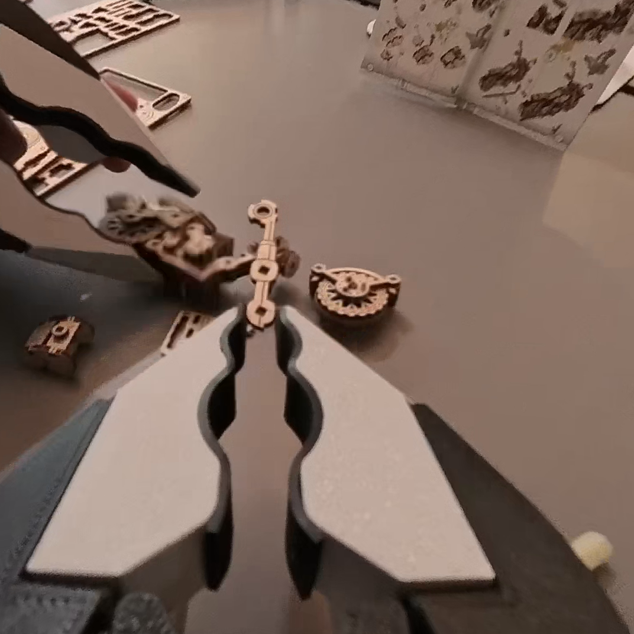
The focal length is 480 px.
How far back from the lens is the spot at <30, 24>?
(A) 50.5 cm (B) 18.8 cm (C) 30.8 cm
B
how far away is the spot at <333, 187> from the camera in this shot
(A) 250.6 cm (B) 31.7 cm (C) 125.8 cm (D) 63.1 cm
B
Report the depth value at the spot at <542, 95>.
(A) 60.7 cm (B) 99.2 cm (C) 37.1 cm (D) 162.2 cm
C
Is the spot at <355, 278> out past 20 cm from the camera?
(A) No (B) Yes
B
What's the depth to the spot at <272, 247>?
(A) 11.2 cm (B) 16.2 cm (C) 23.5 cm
B
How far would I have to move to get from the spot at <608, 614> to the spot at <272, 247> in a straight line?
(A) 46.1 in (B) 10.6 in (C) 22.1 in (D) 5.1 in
D
